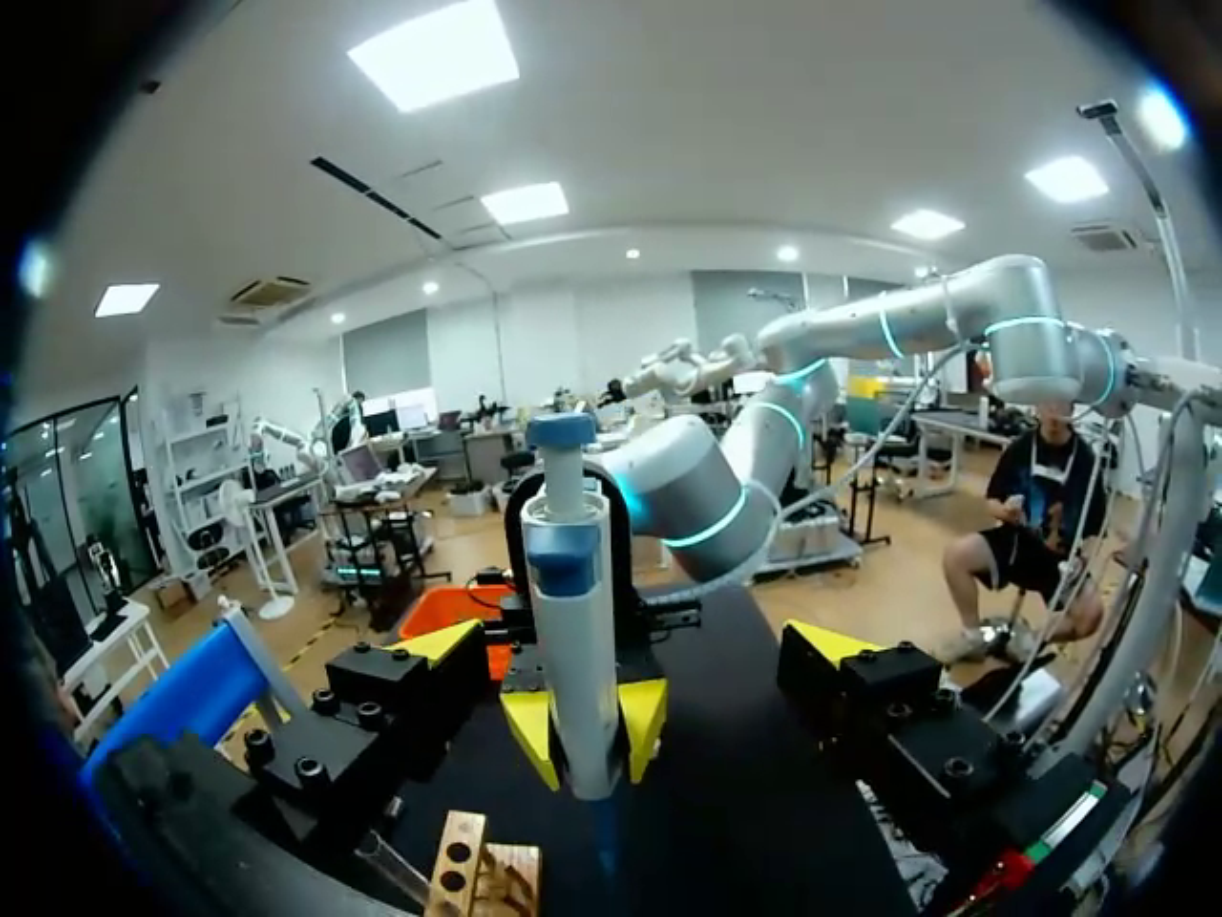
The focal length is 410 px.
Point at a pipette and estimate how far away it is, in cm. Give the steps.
Pixel: (571, 629)
Edge pixels: (533, 609), (614, 605)
Size in pixels = sqrt((614 - 533)^2 + (609 - 605)^2) = 81 px
True size: about 2.3 cm
Depth = focal length * true size / size in pixels = 410 * 2.3 / 81 = 11.6 cm
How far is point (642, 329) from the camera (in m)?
5.04
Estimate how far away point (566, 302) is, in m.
4.84
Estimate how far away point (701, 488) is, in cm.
35.7
